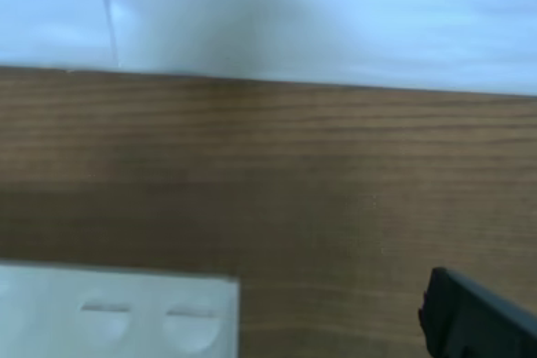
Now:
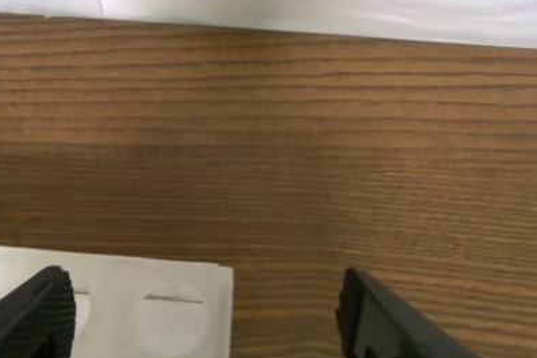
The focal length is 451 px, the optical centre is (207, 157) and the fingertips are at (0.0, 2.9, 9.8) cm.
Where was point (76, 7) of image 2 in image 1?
[94, 63]
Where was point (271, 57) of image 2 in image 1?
[263, 104]
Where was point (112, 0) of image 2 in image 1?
[125, 57]
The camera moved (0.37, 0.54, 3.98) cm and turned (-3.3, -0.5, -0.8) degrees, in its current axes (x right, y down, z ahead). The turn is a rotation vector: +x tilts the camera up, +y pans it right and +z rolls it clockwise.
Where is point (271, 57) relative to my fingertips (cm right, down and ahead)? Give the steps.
Match in image 1: (263, 104)
Lens distortion: small
With the camera's turn undone = (263, 104) rotated by (3.3, 0.5, 0.8) degrees = (268, 78)
Disparity in y = 78 - 57 = 21 px
Pixels from centre = 78 - 157 = -79 px
Depth = (focal length × move down - pixels from centre × move ahead) / disparity = (451 × 0.54 - (-79) × 3.98) / 21 = (243.54 - (-314.42)) / 21 = 557.96 / 21 = 26.6 cm
Right of the camera = (x - centre x) × depth / focal length = (271 - 207) × 26.6 / 451 = 3.8 cm
Down from the camera = (y - centre y) × depth / focal length = (57 - 157) × 26.6 / 451 = -5.9 cm
From the fingertips = (right, down, depth) - fingertips = (3.8, -5.9, 26.6) - (0.0, 2.9, 9.8) = (3.8, -8.8, 16.8) cm
Is that point where the fingertips would close? no
